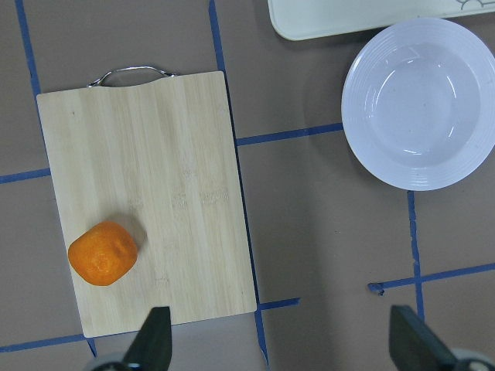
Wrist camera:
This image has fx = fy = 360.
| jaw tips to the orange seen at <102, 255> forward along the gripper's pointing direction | 0.250 m |
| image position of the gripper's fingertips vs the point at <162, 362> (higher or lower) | higher |
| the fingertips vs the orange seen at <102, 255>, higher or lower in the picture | lower |
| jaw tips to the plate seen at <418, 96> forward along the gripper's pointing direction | 0.351 m |
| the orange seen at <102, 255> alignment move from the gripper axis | 0.185 m to the left, 0.051 m down |
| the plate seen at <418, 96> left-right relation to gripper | right |
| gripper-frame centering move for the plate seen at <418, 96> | 0.217 m to the right, 0.143 m up |
